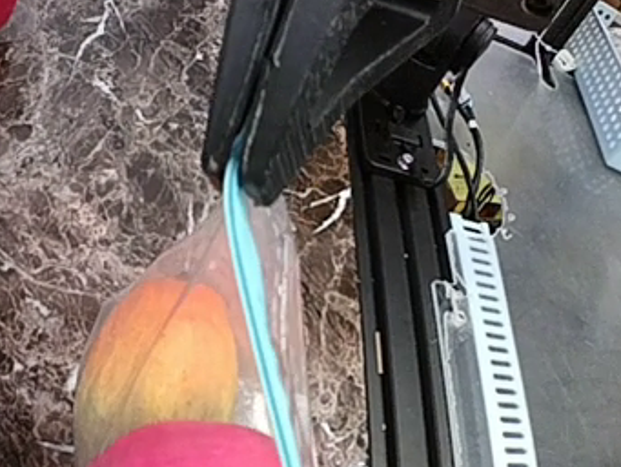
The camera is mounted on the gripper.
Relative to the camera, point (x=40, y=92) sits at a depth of 403 mm.
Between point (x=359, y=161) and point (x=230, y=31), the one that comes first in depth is point (x=230, y=31).
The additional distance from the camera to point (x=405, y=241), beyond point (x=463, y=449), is 103 mm.
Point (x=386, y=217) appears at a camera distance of 465 mm.
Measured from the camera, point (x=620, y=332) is 498 mm away.
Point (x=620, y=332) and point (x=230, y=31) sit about 505 mm from each other.
